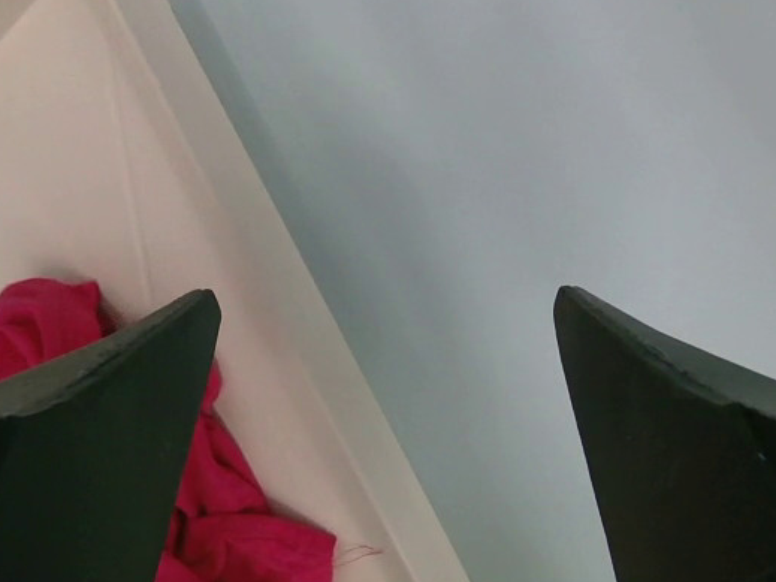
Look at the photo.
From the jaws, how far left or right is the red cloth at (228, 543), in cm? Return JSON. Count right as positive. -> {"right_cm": -7.3}
